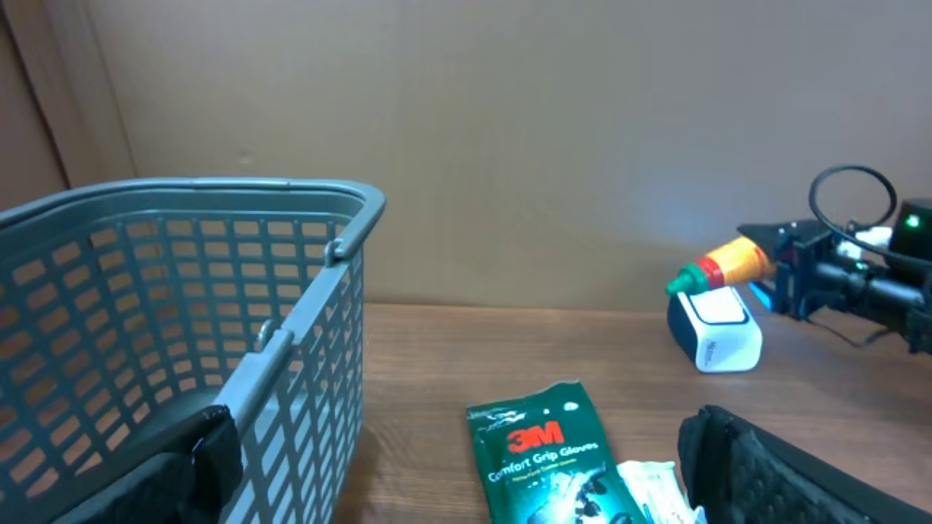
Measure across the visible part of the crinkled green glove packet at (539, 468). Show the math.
True size ≈ 12.6 cm
Endpoints: (483, 483), (609, 451)
Apparent size = √((609 - 483)² + (483 - 451)²) = 130 px
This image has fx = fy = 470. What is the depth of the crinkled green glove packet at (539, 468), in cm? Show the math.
Distance = focal length · true size / apparent size = 470 · 12.6 / 130 = 45.6 cm
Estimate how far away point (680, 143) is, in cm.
65.8
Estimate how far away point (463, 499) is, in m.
0.457
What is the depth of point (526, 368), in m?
0.642
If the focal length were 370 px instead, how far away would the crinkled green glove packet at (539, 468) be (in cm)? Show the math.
Distance = focal length · true size / apparent size = 370 · 12.6 / 130 = 35.9 cm
